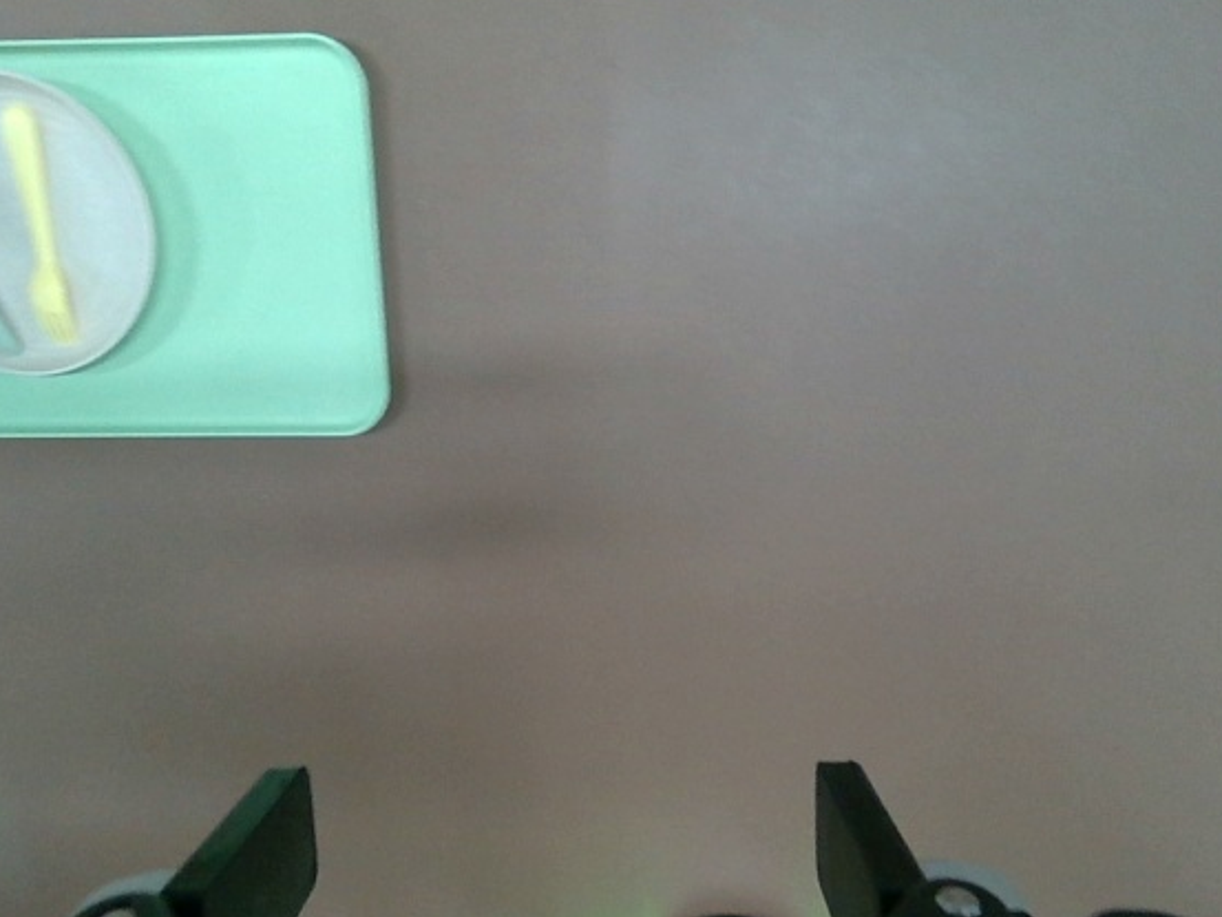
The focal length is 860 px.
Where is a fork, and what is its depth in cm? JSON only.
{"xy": [49, 294], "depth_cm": 59.2}
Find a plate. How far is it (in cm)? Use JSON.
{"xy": [102, 217], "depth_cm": 58.4}
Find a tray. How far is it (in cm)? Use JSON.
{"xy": [255, 339], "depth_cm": 60.2}
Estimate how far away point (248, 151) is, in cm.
57.1
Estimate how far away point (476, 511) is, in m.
0.629
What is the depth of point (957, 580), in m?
0.623
